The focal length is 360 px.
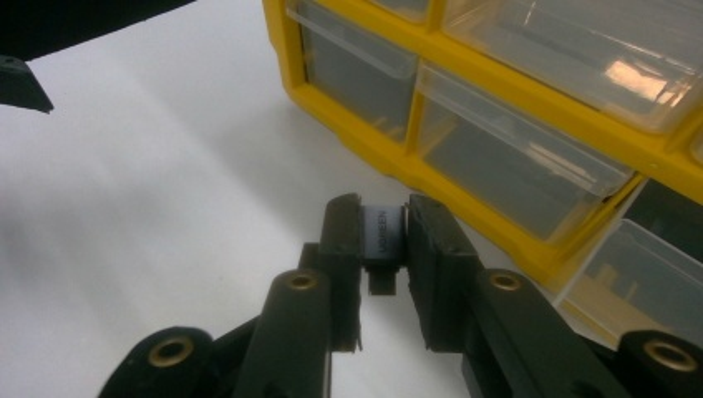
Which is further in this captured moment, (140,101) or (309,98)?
(140,101)

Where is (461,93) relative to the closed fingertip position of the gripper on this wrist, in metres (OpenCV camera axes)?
(0.051, -0.063, 0.081)

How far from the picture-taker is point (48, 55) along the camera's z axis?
0.379 meters

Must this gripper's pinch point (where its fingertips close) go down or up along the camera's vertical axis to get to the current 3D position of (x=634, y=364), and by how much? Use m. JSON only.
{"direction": "down", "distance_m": 0.018}

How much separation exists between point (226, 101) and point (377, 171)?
162mm

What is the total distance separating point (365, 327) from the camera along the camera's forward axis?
0.729 ft

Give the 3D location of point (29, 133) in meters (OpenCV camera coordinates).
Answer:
(-0.282, -0.057, 0.314)

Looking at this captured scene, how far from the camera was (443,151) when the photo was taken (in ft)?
0.807

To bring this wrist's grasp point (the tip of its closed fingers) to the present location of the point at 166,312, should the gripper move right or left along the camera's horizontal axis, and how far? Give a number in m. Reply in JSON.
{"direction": "left", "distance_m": 0.125}

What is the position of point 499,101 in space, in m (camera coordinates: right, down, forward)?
(0.076, -0.049, 0.182)

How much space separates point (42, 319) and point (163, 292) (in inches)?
2.84

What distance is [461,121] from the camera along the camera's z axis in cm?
22.1

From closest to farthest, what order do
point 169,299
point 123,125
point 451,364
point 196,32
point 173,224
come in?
point 451,364 < point 169,299 < point 173,224 < point 123,125 < point 196,32

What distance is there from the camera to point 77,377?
204 millimetres

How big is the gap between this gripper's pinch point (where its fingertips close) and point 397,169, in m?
0.164

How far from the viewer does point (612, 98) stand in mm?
151

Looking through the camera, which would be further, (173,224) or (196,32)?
(196,32)

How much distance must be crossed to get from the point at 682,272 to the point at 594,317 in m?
0.068

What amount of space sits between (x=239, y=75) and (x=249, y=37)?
0.068m

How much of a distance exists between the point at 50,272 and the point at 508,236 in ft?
0.996

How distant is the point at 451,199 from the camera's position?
9.89 inches

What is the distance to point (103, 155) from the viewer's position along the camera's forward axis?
30.0 cm

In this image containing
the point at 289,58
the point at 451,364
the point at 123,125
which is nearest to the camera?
the point at 451,364

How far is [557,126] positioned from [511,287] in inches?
5.02

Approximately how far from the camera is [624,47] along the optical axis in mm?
141

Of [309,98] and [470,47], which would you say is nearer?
[470,47]

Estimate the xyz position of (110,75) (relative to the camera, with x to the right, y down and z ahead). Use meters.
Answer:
(-0.243, -0.125, 0.362)
